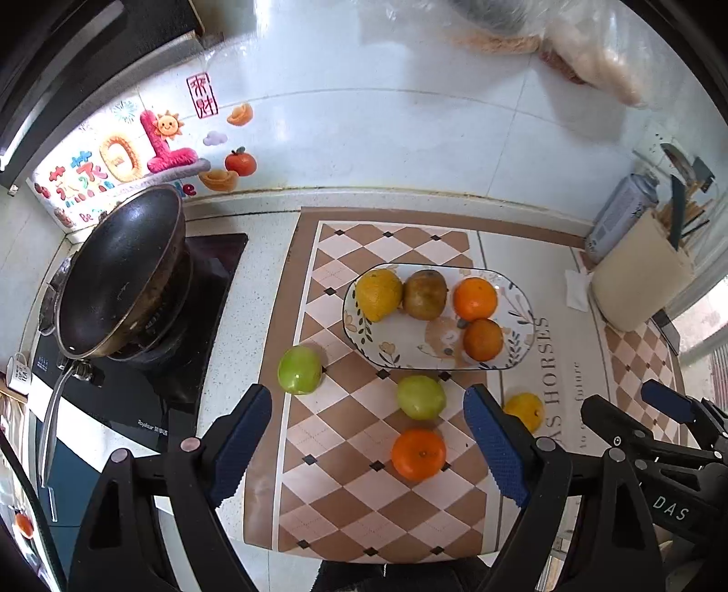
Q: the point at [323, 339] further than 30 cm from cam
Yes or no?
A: Yes
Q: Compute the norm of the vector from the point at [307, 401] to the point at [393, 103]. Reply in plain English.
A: The 3D distance between the point at [307, 401] and the point at [393, 103] comes to 42.2 cm.
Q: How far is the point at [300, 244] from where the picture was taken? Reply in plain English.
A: The point at [300, 244] sits 45.5 cm from the camera.
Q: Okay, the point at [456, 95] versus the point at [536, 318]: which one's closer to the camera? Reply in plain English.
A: Between the point at [536, 318] and the point at [456, 95], the nearer to the camera turns out to be the point at [456, 95].
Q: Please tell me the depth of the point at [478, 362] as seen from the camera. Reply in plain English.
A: The distance between the camera and the point at [478, 362] comes out to 33.8 cm.
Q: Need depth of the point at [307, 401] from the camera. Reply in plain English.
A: The estimated depth of the point at [307, 401] from the camera is 33.8 cm.
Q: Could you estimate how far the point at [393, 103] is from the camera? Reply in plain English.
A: In camera coordinates, the point at [393, 103] has a depth of 31.2 cm.
